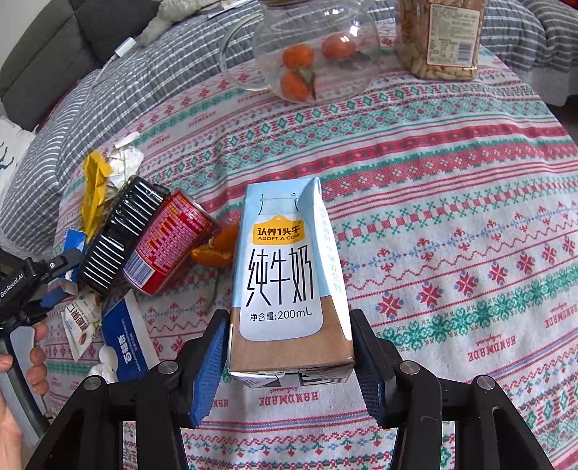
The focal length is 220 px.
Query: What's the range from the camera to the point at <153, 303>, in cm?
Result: 20.2 cm
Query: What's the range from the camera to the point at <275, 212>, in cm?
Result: 13.0 cm
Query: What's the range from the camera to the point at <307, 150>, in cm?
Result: 20.5 cm
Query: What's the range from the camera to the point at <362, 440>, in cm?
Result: 11.8 cm
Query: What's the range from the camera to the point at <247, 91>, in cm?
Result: 25.8 cm
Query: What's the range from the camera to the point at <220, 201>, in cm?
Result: 21.6 cm
